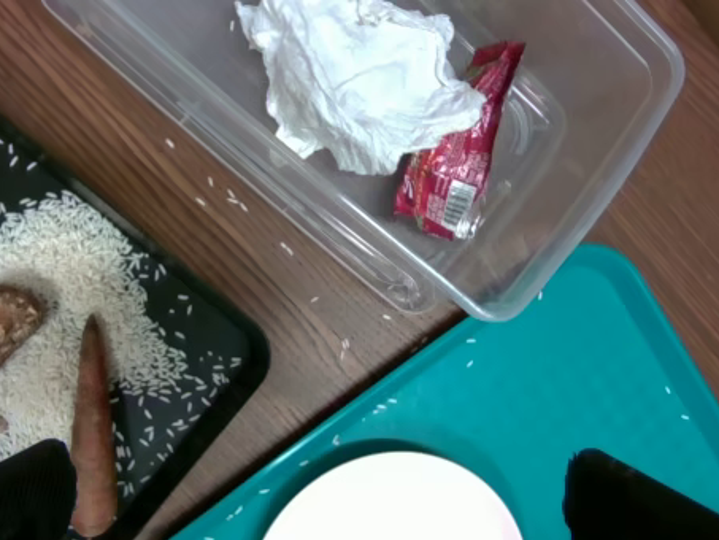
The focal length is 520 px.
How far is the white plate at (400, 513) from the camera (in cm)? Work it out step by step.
Real span ~ 15.3 cm
Opposite edges: (281, 512), (508, 512)
Apparent span = 508 - 281 = 227 px
Depth = focal length * real span / apparent span = 520 * 15.3 / 227 = 35.0 cm
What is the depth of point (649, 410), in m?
0.383
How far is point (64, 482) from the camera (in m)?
0.093
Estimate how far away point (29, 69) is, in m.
0.309
